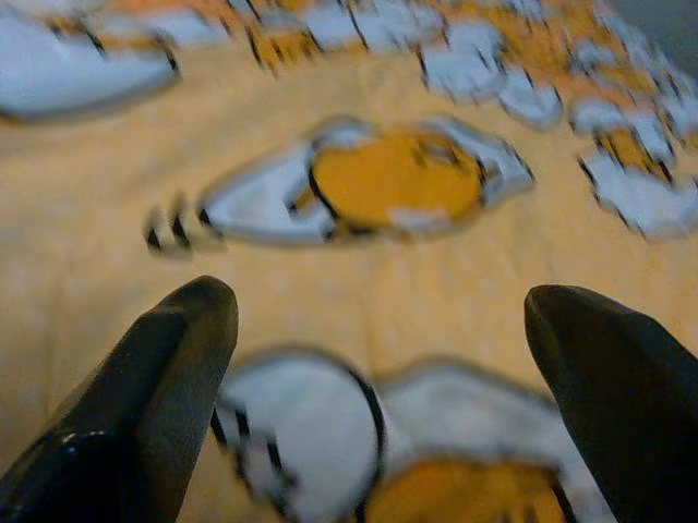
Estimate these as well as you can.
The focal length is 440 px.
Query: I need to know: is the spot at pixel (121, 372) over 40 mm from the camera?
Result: Yes
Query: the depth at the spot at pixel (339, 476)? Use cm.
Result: 22.5 cm
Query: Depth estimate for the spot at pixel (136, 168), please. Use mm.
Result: 272 mm
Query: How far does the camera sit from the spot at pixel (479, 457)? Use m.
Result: 0.237 m
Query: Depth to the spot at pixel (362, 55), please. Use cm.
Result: 45.8 cm
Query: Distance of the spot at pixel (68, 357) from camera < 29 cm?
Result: Yes
